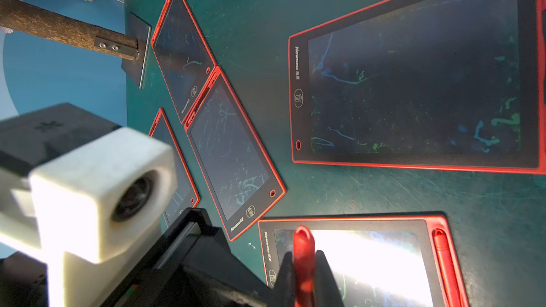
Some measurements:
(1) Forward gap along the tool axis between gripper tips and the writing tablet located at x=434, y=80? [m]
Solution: 0.121 meters
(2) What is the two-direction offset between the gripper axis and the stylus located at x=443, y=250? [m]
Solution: right 0.114 meters, down 0.062 meters
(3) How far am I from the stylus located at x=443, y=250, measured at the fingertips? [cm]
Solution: 14.3 centimeters
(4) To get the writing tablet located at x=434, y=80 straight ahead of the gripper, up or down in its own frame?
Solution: up
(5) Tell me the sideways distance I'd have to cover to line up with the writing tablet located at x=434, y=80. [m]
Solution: right 0.107 meters
